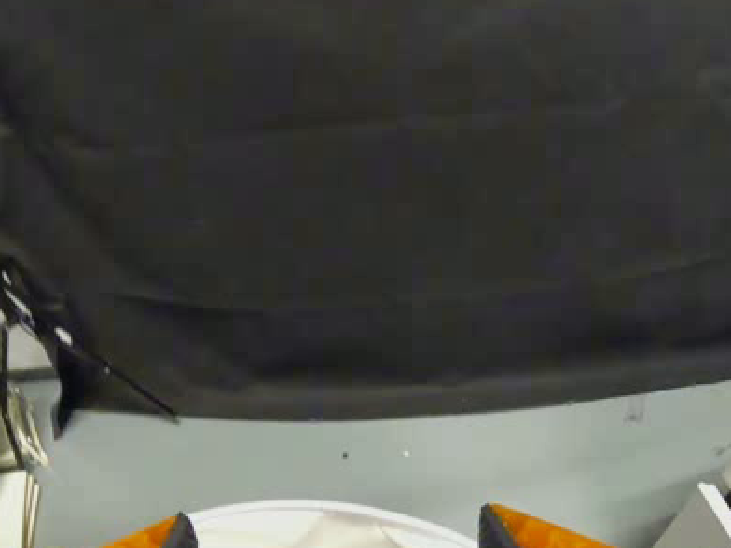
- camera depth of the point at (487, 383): 47.7 in.
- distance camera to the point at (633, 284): 42.0 in.
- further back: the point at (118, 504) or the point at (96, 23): The point at (118, 504).
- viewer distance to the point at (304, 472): 44.3 in.
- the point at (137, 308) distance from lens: 41.6 in.
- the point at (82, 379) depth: 47.6 in.
